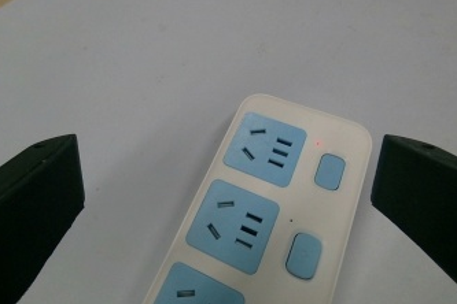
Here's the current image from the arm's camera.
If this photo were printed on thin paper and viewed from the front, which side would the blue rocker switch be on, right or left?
right
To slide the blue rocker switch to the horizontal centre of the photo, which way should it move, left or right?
left
